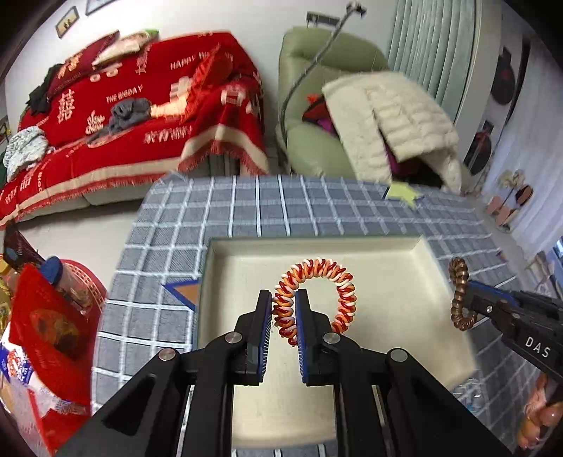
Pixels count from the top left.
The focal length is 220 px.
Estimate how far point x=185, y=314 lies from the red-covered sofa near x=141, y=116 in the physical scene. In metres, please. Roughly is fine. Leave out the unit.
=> 1.18
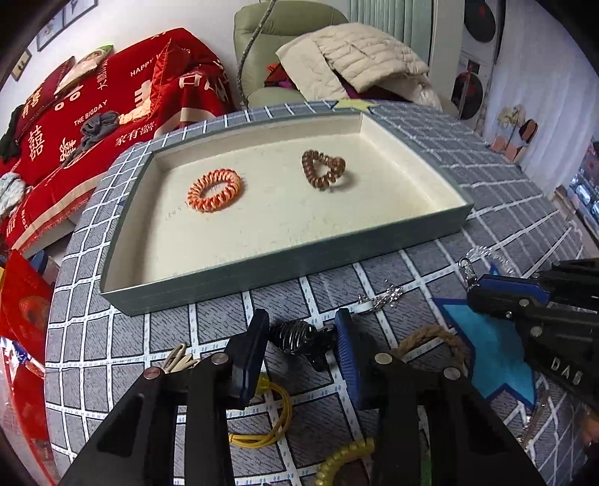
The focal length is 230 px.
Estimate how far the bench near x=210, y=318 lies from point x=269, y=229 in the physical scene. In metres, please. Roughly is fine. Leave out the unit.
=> 0.08
